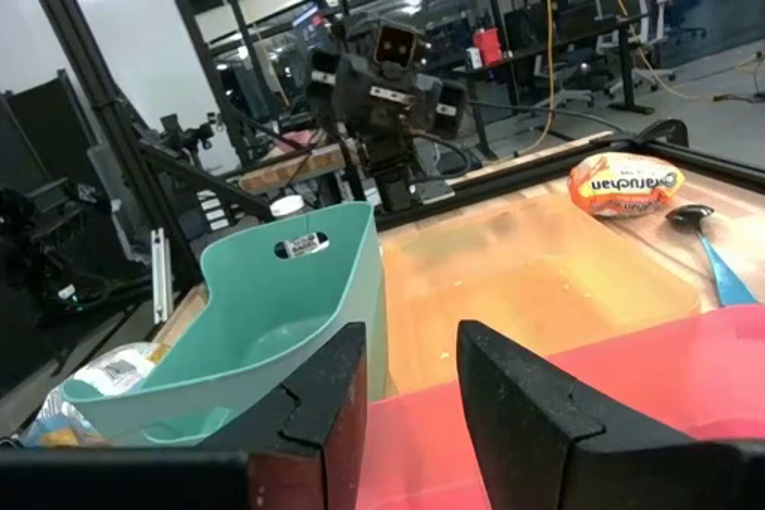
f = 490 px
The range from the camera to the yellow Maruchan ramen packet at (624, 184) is 52.7 cm.
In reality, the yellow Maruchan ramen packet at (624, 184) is 7.2 cm wide.
